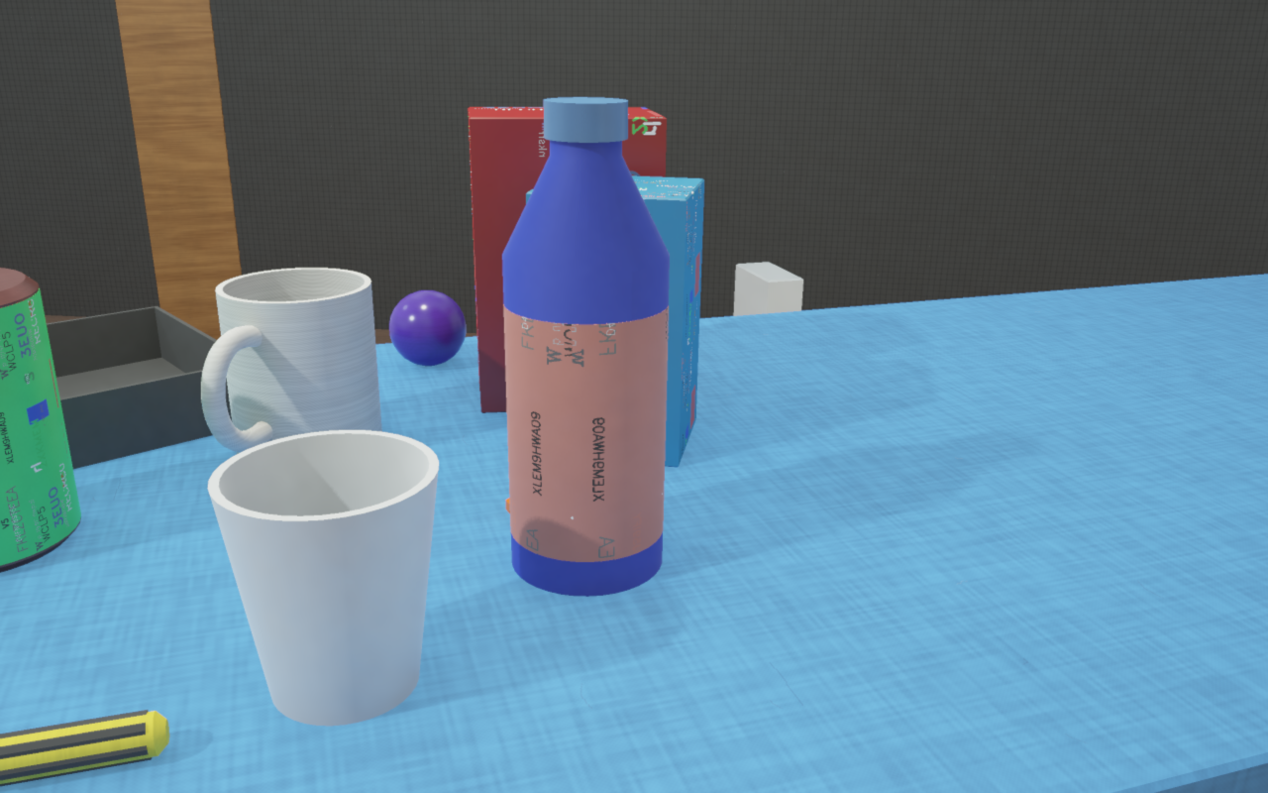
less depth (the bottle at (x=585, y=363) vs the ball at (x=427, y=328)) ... the bottle
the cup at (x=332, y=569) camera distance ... 0.300 m
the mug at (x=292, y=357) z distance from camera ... 0.488 m
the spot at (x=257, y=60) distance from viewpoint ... 3.799 m
